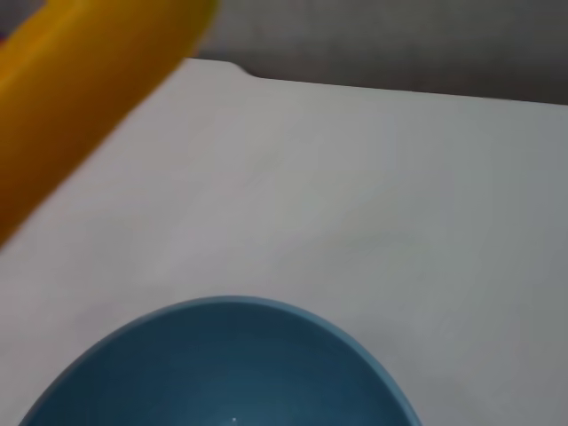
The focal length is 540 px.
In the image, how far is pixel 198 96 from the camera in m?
0.561

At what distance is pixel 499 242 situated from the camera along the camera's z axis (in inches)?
13.81

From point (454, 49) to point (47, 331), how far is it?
39.8 cm

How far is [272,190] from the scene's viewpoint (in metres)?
0.432

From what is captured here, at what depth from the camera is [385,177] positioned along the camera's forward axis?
0.415 metres

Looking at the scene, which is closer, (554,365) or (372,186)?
(554,365)

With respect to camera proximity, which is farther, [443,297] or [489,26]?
[489,26]

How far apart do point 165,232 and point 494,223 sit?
0.798 ft

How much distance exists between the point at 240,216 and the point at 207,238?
0.031 meters

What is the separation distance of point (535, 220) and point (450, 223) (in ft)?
0.175

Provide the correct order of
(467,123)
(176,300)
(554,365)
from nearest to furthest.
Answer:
1. (554,365)
2. (176,300)
3. (467,123)

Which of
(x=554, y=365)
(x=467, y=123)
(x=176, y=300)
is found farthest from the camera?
(x=467, y=123)

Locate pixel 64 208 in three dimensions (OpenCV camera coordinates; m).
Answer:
(-0.197, -0.005, 0.472)

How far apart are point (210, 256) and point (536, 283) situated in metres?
0.218

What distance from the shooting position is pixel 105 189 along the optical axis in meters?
0.480

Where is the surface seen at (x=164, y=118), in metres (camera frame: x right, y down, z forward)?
(-0.126, -0.097, 0.543)

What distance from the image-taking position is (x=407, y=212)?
0.385 metres

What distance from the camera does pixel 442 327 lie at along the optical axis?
31.6 cm

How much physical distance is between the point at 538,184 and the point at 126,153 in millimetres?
356

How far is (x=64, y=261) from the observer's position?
424mm

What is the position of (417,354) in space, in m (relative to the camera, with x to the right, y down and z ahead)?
(0.073, 0.080, 0.308)

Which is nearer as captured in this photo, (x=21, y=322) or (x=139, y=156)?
(x=21, y=322)

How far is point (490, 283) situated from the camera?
330mm
